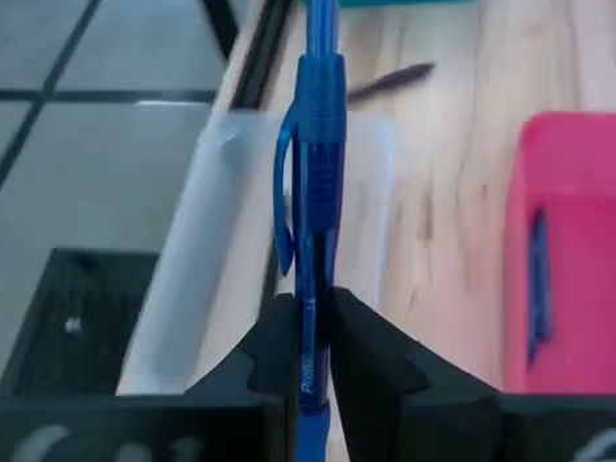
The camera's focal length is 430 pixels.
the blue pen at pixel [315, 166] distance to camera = 9 centimetres
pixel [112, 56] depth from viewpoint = 177 centimetres
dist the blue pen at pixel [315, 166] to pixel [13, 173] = 187 centimetres
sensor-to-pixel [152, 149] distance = 150 centimetres
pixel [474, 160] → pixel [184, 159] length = 128 centimetres
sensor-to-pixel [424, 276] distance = 29 centimetres
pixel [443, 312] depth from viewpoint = 27 centimetres
